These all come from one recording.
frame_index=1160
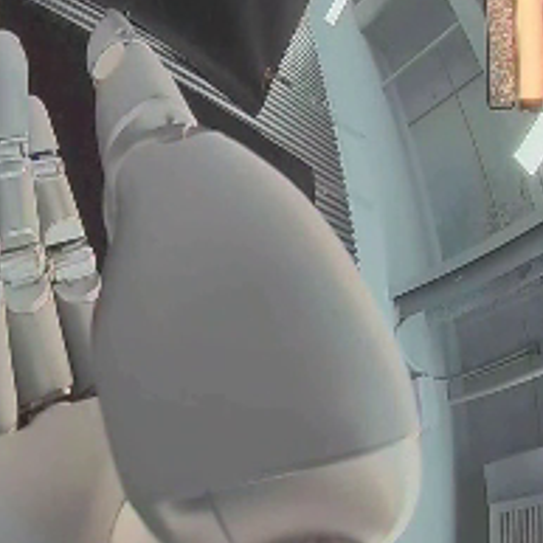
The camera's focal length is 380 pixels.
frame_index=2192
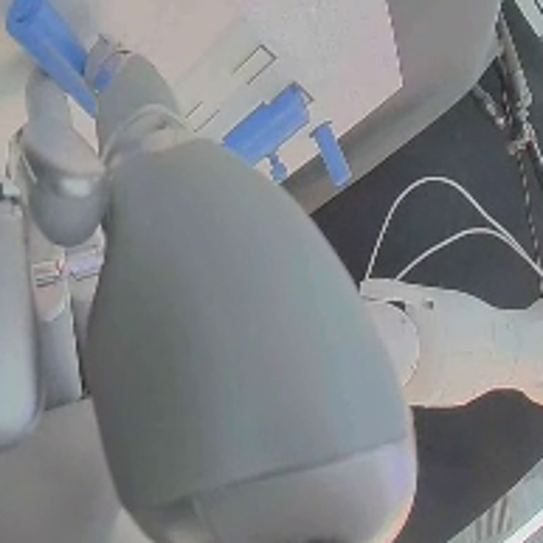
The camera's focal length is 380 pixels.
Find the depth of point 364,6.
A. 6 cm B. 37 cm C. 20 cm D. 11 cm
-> C. 20 cm
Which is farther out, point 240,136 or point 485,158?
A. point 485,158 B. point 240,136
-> A. point 485,158
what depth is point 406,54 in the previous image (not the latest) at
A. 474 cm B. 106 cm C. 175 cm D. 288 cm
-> D. 288 cm
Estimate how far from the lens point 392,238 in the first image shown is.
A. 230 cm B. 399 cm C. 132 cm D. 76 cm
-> A. 230 cm
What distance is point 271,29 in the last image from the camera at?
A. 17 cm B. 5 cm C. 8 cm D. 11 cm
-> A. 17 cm
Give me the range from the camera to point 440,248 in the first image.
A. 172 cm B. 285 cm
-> B. 285 cm
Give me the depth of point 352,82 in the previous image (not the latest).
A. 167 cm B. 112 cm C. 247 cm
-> C. 247 cm
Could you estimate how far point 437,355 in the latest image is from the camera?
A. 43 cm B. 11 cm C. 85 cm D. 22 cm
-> A. 43 cm
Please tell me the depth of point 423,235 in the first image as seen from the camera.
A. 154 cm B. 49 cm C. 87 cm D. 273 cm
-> D. 273 cm
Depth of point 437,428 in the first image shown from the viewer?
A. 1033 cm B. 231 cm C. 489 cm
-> B. 231 cm
